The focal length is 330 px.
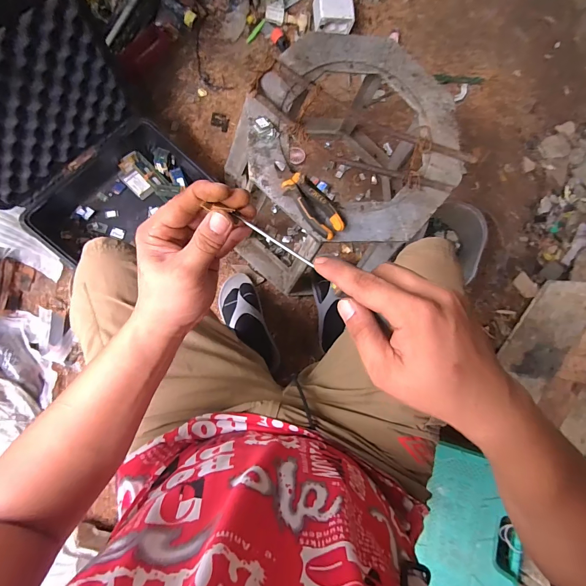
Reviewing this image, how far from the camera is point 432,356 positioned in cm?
20.1

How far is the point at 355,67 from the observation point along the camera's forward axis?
631 mm

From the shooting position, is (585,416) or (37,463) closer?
(37,463)

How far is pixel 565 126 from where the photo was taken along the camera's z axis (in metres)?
1.114

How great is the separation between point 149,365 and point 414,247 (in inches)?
15.05

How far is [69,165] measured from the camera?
74.2cm

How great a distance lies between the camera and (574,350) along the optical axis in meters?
0.792

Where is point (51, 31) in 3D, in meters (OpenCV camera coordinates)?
(-0.424, -0.458, 0.584)

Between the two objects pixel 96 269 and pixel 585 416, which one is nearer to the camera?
pixel 96 269

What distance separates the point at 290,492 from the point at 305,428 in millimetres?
99

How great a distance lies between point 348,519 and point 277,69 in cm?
65.9

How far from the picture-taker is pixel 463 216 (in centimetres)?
90.2

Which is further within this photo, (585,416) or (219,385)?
(585,416)

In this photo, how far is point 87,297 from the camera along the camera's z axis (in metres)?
0.441

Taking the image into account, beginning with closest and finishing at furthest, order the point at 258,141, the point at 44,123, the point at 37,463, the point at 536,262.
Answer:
the point at 37,463, the point at 258,141, the point at 44,123, the point at 536,262

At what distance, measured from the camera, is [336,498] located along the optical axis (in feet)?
0.951

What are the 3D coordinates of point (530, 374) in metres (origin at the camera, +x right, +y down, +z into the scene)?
(0.593, 0.203, 0.831)

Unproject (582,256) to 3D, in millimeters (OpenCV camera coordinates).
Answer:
(946, -119, 1088)

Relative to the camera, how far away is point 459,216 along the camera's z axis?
0.917 metres

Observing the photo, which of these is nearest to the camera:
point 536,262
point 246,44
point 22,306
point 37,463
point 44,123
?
point 37,463

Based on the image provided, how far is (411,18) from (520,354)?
1076mm

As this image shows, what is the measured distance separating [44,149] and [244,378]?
65.0 cm

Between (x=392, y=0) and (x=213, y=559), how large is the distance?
1.441 m
